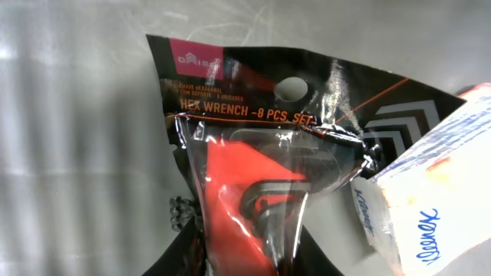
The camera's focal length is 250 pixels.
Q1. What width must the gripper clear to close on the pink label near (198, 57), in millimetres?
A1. 11

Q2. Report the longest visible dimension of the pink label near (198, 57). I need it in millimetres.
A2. 17

